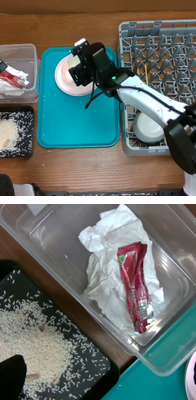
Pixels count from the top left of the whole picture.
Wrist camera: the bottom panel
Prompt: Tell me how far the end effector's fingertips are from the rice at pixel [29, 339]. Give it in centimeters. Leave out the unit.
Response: 25.7

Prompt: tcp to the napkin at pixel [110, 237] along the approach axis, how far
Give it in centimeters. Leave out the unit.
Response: 23.7

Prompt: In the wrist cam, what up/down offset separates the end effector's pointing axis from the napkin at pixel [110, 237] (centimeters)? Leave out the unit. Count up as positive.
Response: +4.2

